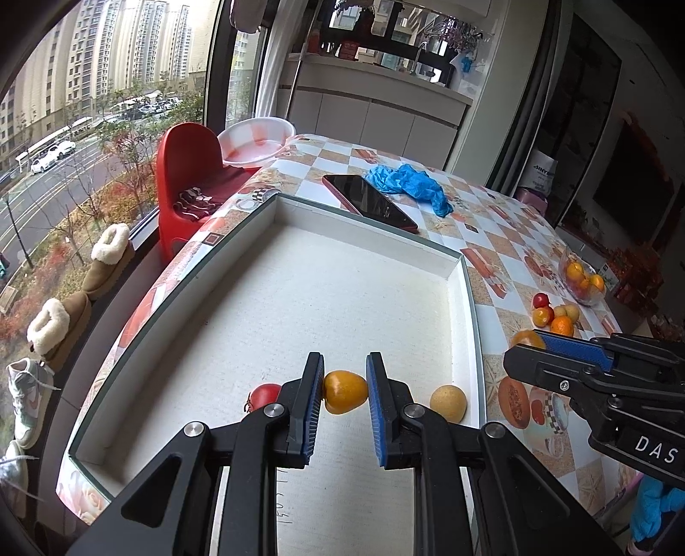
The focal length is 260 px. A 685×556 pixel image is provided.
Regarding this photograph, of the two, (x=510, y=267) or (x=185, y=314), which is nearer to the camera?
(x=185, y=314)

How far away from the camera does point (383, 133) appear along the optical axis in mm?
1416

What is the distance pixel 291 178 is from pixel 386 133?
1369 mm

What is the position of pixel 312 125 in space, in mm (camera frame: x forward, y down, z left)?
(1400, -1039, 204)

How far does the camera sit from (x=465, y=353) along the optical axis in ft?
0.61

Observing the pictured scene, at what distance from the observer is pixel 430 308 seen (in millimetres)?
239

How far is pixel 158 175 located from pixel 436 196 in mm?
791

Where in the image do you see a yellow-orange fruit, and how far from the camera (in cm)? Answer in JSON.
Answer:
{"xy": [345, 391], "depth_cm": 10.7}

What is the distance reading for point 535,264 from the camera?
0.39 meters

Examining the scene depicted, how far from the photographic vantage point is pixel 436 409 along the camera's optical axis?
152 millimetres

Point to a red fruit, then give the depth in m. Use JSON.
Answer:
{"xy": [263, 396], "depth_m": 0.125}

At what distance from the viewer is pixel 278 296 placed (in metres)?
0.21

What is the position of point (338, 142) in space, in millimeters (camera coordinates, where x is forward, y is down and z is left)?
(587, -377, 17)

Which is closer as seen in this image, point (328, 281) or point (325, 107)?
point (328, 281)

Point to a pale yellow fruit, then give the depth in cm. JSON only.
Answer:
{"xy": [448, 402], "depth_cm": 15.0}

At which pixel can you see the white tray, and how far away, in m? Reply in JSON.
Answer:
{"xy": [454, 274], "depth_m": 0.263}

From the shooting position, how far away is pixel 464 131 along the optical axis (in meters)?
1.28

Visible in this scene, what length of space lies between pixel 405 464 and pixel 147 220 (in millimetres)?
1127

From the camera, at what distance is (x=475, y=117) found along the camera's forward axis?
116.5 centimetres

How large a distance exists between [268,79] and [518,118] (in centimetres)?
153.7

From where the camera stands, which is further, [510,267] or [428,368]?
[510,267]
